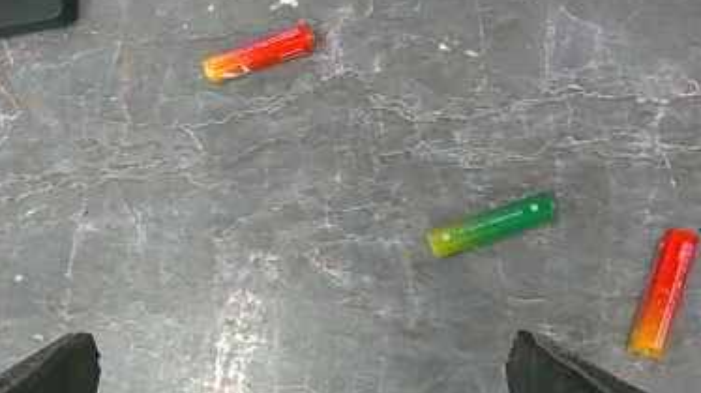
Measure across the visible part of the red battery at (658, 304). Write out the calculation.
True size ≈ 4.3 cm
Edges: (643, 354), (683, 229)
Apparent size = √((683 − 643)² + (354 − 229)²) = 131 px
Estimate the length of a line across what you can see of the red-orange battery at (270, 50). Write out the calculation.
True size ≈ 4.4 cm
Edges: (205, 74), (314, 35)
Apparent size = √((314 − 205)² + (74 − 35)²) = 116 px
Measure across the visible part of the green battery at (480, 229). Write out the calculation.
True size ≈ 4.4 cm
Edges: (429, 247), (553, 204)
Apparent size = √((553 − 429)² + (247 − 204)²) = 131 px
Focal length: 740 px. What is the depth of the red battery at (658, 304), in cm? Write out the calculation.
Distance = focal length × true size ÷ apparent size = 740 × 4.3 ÷ 131 = 24.3 cm
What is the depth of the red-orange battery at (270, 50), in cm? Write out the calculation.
Distance = focal length × true size ÷ apparent size = 740 × 4.4 ÷ 116 = 28.1 cm
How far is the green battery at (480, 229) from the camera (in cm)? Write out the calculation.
Distance = focal length × true size ÷ apparent size = 740 × 4.4 ÷ 131 = 24.9 cm
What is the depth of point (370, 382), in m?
0.262
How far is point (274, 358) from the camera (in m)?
0.271
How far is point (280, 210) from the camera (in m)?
0.277
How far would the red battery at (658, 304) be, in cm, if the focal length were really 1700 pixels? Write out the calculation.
Distance = focal length × true size ÷ apparent size = 1700 × 4.3 ÷ 131 = 55.8 cm
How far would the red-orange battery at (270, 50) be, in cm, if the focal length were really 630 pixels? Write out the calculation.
Distance = focal length × true size ÷ apparent size = 630 × 4.4 ÷ 116 = 23.9 cm
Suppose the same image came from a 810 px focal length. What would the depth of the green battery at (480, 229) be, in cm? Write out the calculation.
Distance = focal length × true size ÷ apparent size = 810 × 4.4 ÷ 131 = 27.2 cm
